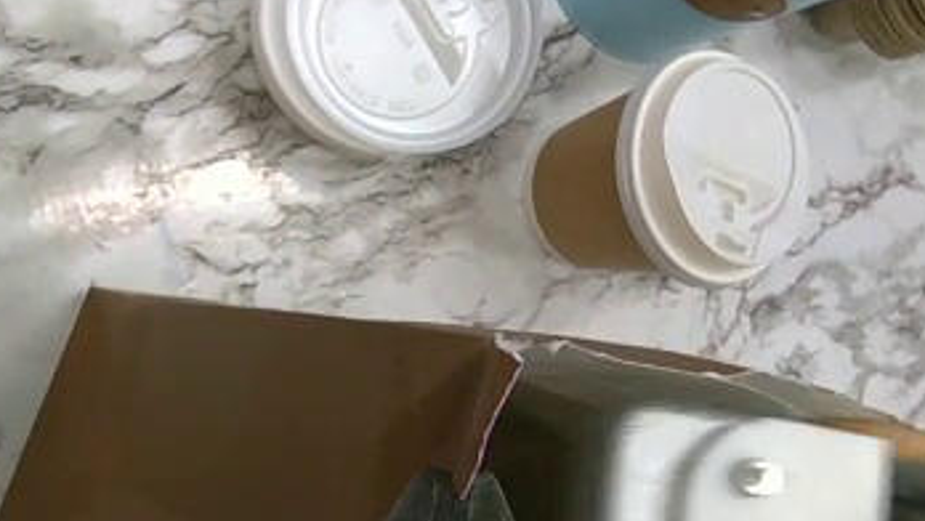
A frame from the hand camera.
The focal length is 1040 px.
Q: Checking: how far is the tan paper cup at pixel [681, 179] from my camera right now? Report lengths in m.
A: 0.374 m
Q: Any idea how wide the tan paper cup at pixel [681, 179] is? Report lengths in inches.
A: 4.3 in
